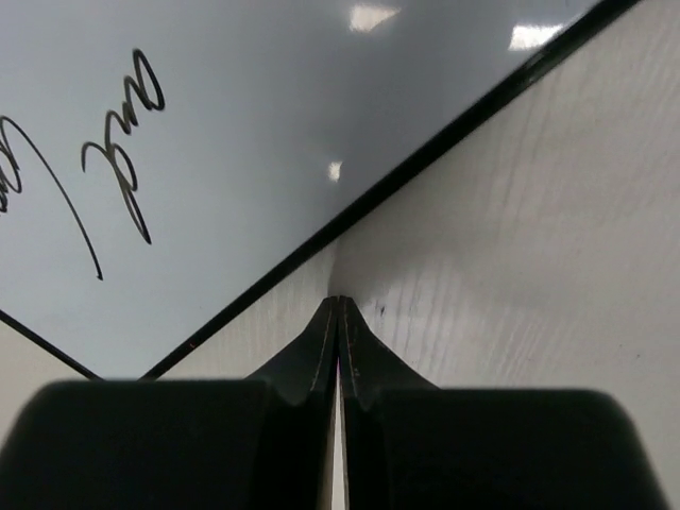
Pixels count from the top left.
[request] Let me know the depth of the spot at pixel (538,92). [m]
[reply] 0.102m
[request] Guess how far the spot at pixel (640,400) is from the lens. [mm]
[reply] 148mm
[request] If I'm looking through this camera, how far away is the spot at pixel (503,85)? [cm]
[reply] 10.2cm
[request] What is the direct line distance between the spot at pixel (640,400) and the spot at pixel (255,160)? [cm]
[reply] 15.8cm
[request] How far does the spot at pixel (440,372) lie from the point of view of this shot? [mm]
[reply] 159mm
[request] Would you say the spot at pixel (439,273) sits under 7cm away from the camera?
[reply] no
